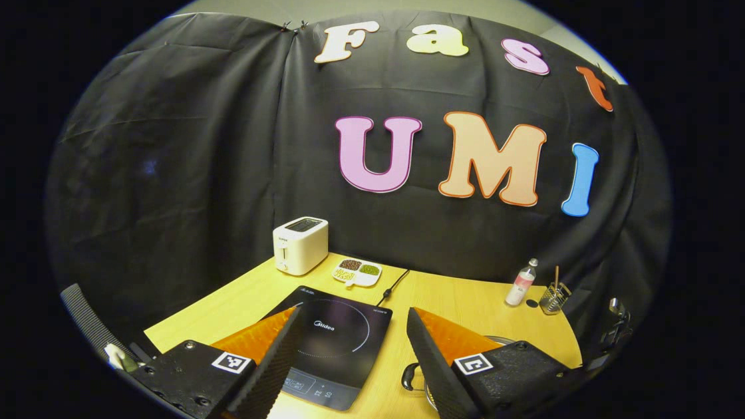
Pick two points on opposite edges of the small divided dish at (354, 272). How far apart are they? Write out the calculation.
Physical size ≈ 15.0 cm
Edges: (334, 268), (378, 279)
Apparent size = √((378 - 334)² + (279 - 268)²) = 45 px
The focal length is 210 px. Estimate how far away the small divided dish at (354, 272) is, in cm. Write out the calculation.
Depth = focal length · physical size / apparent size = 210 · 15.0 / 45 = 70.0 cm
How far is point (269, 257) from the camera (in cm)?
87.7
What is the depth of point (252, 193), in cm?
78.0
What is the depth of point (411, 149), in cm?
62.2
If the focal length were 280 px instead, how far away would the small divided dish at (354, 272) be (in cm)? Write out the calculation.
Depth = focal length · physical size / apparent size = 280 · 15.0 / 45 = 93.3 cm
